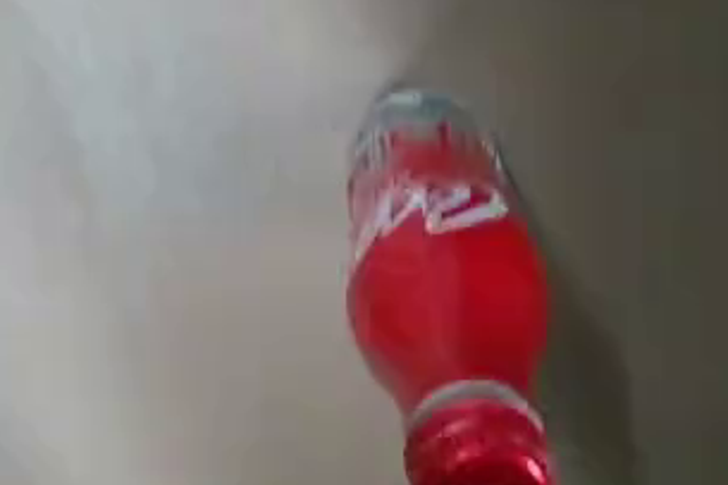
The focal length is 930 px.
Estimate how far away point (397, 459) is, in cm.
40.2
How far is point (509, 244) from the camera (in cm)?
22.9
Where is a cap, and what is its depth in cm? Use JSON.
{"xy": [478, 455], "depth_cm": 17.5}
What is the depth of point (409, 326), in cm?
21.4
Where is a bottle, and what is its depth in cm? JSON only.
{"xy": [447, 283], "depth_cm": 21.6}
